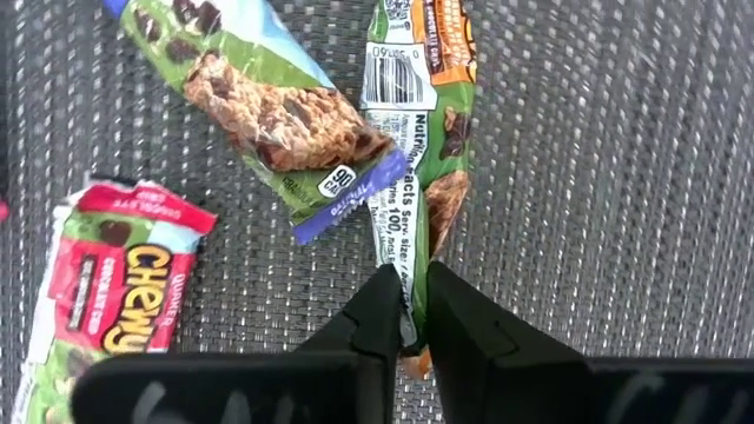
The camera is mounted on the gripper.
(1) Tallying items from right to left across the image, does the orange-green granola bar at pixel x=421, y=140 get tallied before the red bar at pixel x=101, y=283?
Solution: yes
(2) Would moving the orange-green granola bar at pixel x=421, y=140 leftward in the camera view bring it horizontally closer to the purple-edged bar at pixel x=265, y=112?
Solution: yes
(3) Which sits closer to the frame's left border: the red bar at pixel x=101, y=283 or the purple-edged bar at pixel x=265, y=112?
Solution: the red bar
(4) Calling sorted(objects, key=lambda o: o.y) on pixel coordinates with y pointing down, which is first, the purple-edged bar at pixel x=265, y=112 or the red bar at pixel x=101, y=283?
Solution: the purple-edged bar
